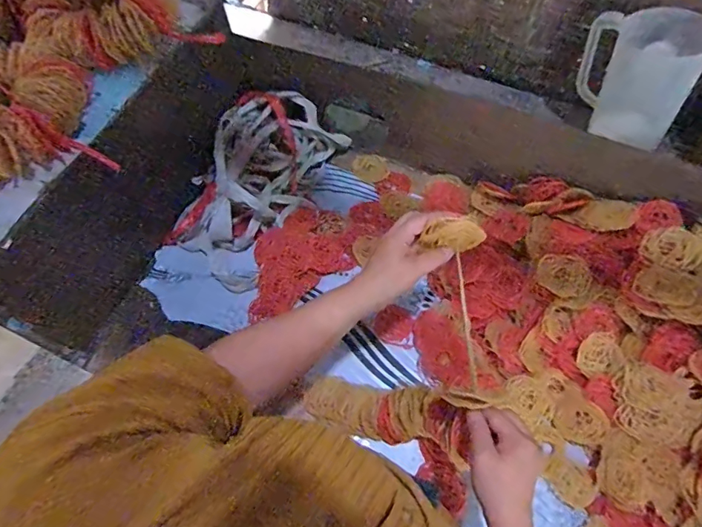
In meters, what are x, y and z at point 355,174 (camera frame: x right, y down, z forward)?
(0.007, -0.159, 0.823)

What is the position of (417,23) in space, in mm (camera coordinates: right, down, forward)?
(113, -409, 783)

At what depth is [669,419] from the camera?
557mm

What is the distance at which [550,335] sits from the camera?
0.627m

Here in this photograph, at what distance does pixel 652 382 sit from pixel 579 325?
0.105m

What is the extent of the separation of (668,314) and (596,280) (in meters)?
0.091

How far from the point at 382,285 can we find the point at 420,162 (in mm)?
410

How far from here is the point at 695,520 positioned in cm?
52.8

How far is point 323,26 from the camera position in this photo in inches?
34.36

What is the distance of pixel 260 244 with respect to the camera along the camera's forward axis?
745mm

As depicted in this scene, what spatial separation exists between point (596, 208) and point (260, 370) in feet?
1.787

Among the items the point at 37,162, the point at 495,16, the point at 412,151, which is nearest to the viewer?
the point at 37,162

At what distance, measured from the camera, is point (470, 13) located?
722 mm

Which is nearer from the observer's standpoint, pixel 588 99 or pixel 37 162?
pixel 37 162

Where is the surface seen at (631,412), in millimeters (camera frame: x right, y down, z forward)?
(350, 186, 574)

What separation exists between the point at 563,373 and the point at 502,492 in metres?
0.251

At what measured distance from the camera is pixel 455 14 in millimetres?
735

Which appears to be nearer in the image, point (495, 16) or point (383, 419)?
point (383, 419)

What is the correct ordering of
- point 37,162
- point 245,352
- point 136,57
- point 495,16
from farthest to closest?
point 495,16 > point 136,57 > point 37,162 > point 245,352

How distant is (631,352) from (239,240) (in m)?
0.588

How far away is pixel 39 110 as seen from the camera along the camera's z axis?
20.59 inches

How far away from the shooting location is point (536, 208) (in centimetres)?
71.8

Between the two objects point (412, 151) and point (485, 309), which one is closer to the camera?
point (485, 309)
